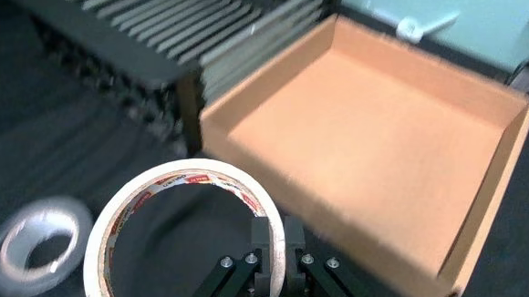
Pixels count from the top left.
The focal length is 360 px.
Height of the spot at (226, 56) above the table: 2.8 inches.
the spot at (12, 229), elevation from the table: 0.9 inches.
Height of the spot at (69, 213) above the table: 0.9 inches.
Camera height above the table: 9.2 inches.
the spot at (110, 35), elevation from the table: 3.4 inches.
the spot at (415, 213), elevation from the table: 0.0 inches.
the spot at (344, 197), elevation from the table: 0.0 inches.
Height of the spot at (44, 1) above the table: 3.4 inches.
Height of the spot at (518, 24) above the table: 2.0 inches.
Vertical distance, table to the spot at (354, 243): 0.7 inches.
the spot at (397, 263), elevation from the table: 1.1 inches.
